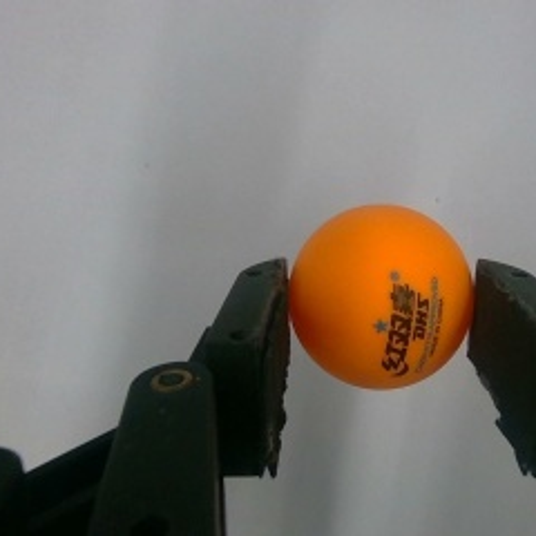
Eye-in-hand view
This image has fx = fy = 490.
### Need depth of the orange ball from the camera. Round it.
3 inches

